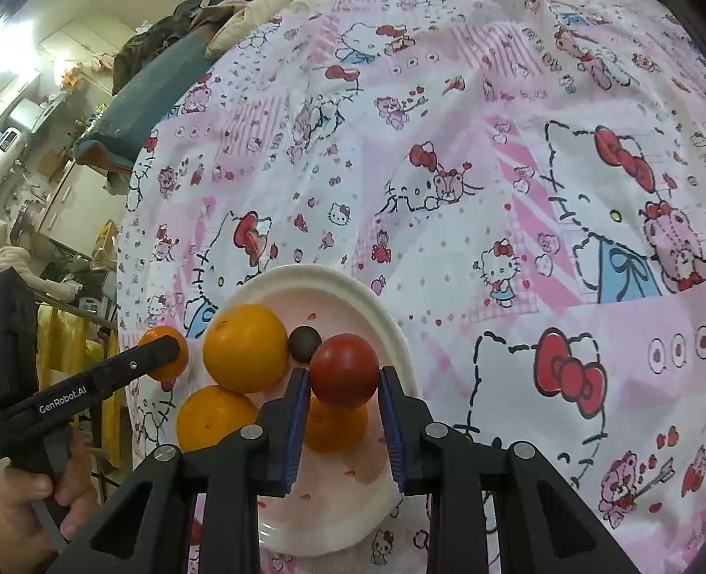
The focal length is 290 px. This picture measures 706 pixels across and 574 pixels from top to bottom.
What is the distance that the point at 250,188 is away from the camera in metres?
0.29

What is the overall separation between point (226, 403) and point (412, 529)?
0.453 feet

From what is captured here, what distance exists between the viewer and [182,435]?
15.8 cm

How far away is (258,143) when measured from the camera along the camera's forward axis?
12.22 inches

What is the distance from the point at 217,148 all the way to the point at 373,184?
24.7 cm

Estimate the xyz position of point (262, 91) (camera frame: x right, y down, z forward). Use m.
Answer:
(-0.126, -0.282, 0.340)

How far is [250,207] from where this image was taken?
0.896 feet

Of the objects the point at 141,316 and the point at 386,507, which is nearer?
the point at 386,507

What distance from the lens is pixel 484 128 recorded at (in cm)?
18.9

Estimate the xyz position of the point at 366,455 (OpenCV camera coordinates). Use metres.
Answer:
(0.008, 0.098, 0.151)

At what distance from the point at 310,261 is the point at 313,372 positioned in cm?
11.6

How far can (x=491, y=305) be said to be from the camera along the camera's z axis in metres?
0.14

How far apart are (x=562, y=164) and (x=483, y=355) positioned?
140mm

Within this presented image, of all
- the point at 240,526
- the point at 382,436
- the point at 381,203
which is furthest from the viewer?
the point at 381,203

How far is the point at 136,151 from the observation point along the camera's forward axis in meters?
0.33

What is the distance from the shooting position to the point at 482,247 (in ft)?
0.52

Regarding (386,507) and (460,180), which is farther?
(460,180)

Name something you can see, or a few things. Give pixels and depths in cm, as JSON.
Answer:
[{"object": "dark grape", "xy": [304, 343], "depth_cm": 18.7}, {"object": "red tomato", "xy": [345, 370], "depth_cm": 10.9}]
